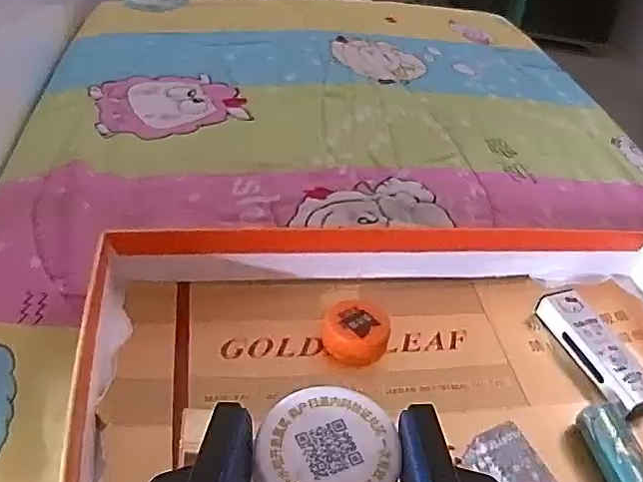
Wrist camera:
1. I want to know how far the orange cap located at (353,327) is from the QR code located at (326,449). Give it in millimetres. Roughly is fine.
154
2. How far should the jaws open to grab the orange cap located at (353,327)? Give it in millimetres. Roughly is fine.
30
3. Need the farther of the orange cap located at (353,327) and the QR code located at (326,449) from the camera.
orange cap
